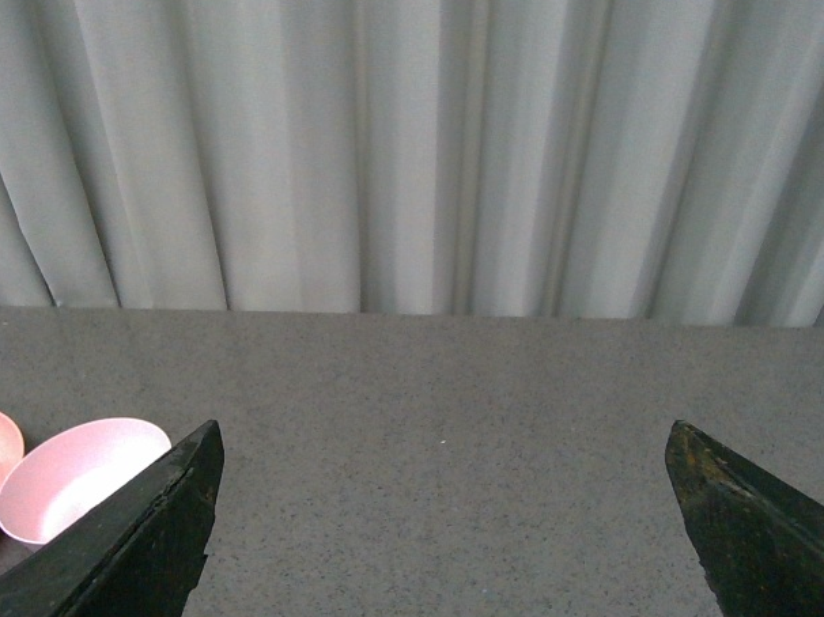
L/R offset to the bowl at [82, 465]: Left by 26.5 centimetres.
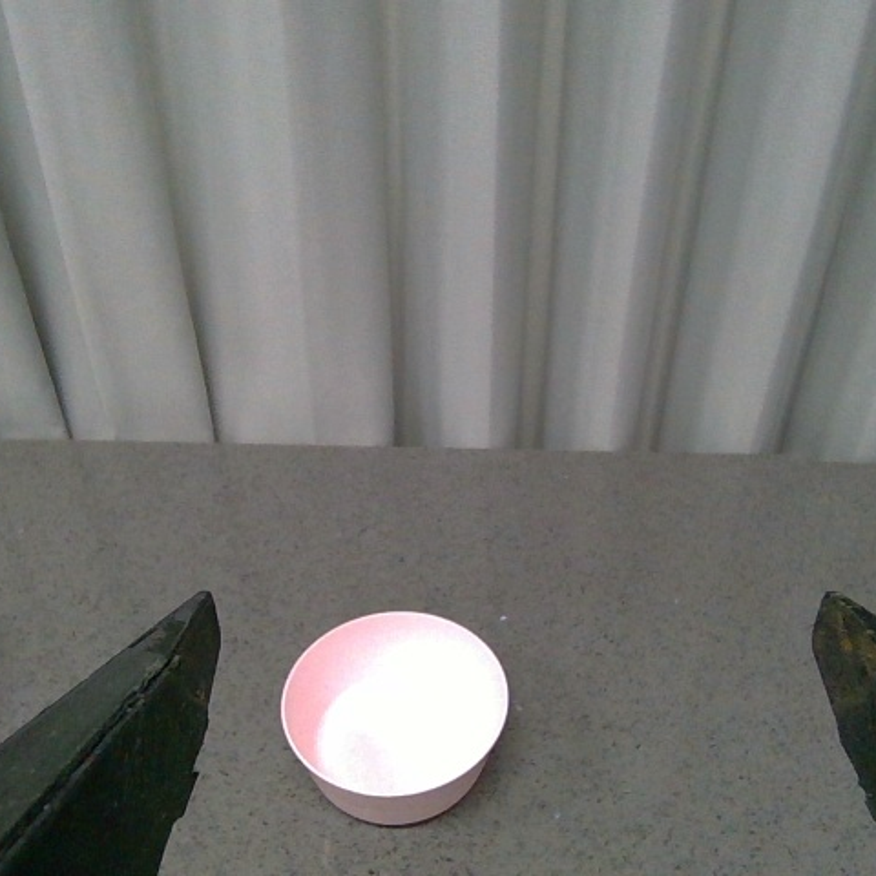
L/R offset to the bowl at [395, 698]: Left by 3.8 centimetres.
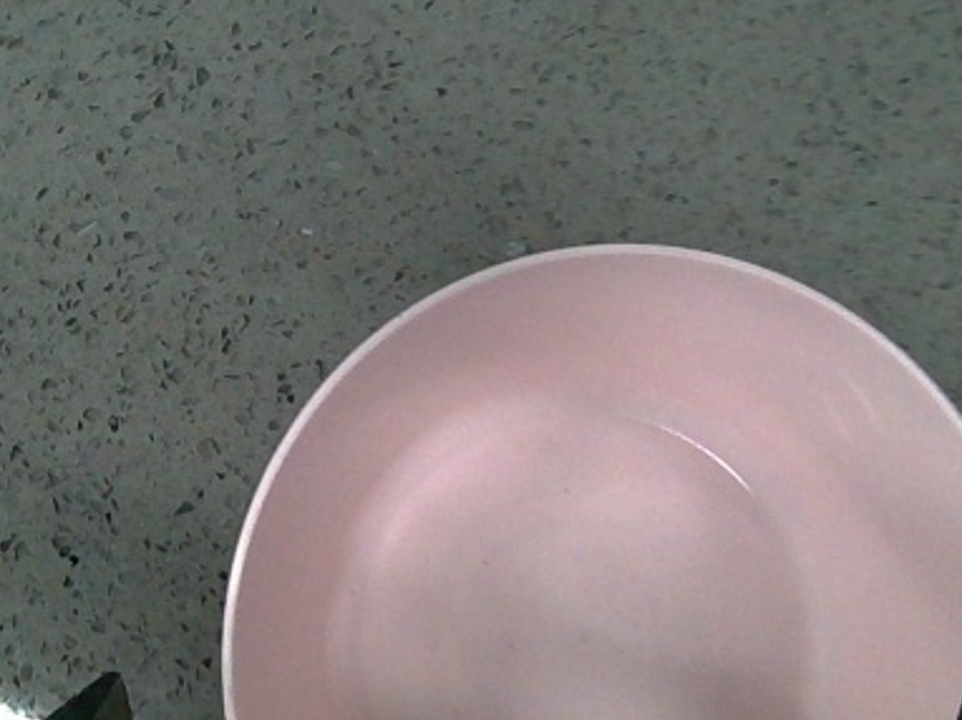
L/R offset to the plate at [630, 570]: Right by 2.6 centimetres.
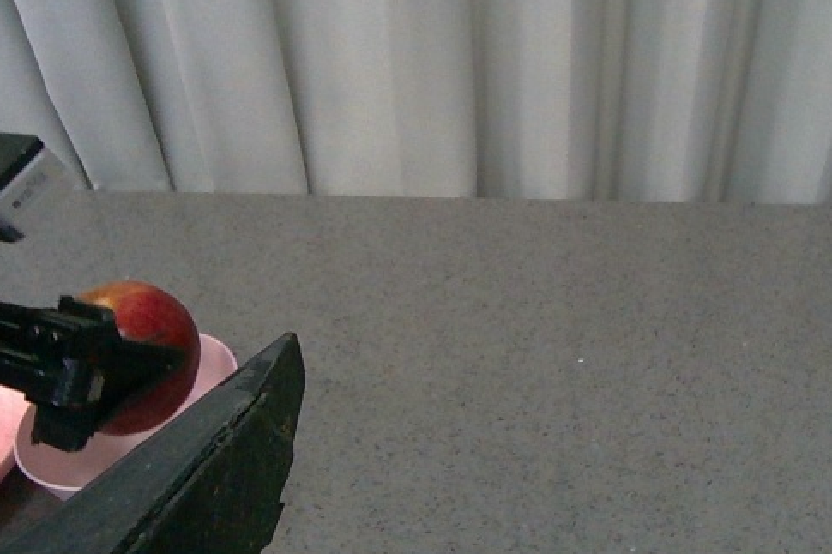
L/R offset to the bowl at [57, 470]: Left by 27.5 centimetres.
